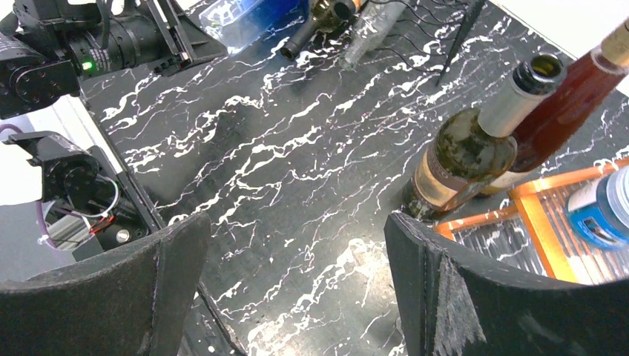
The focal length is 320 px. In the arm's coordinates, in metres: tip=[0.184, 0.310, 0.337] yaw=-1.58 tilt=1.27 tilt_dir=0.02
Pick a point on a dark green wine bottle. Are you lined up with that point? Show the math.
Dark green wine bottle: pixel (470, 152)
Spot straight below the gripper: (328, 281)
Error right in the image ≈ 0.139 m
Error up in the image ≈ 0.091 m
Image right, in the arm's axes = (cos(yaw), sin(yaw)) = (cos(-1.58), sin(-1.58)) = (-0.009, -1.000)
Image up, in the arm's axes = (-sin(yaw), cos(yaw)) = (1.000, -0.009)
Move = error right · image right + error up · image up = 0.139 · (-0.009, -1.000) + 0.091 · (1.000, -0.009) = (0.090, -0.140) m
Goal = tip + move = (0.184, 0.310) + (0.090, -0.140) = (0.274, 0.170) m
Distance to move = √(0.090² + (-0.140)²) = 0.166 m
Lined up (within 0.02 m)? 0.166 ≥ 0.02, so no
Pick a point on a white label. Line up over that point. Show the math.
White label: pixel (584, 196)
Spot straight below the gripper: (328, 281)
Error right in the image ≈ 0.238 m
Error up in the image ≈ 0.053 m
Image right, in the arm's axes = (cos(yaw), sin(yaw)) = (cos(-1.58), sin(-1.58)) = (-0.009, -1.000)
Image up, in the arm's axes = (-sin(yaw), cos(yaw)) = (1.000, -0.009)
Move = error right · image right + error up · image up = 0.238 · (-0.009, -1.000) + 0.053 · (1.000, -0.009) = (0.051, -0.238) m
Goal = tip + move = (0.184, 0.310) + (0.051, -0.238) = (0.235, 0.072) m
Distance to move = √(0.051² + (-0.238)²) = 0.243 m
Lined up before the move (within 0.02 m)? 0.243 ≥ 0.02, so no
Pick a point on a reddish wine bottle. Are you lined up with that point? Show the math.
Reddish wine bottle: pixel (599, 70)
Spot straight below the gripper: (328, 281)
Error right in the image ≈ 0.226 m
Error up in the image ≈ 0.132 m
Image right, in the arm's axes = (cos(yaw), sin(yaw)) = (cos(-1.58), sin(-1.58)) = (-0.009, -1.000)
Image up, in the arm's axes = (-sin(yaw), cos(yaw)) = (1.000, -0.009)
Move = error right · image right + error up · image up = 0.226 · (-0.009, -1.000) + 0.132 · (1.000, -0.009) = (0.130, -0.227) m
Goal = tip + move = (0.184, 0.310) + (0.130, -0.227) = (0.314, 0.083) m
Distance to move = √(0.130² + (-0.227)²) = 0.262 m
Lined up (within 0.02 m)? 0.262 ≥ 0.02, so no
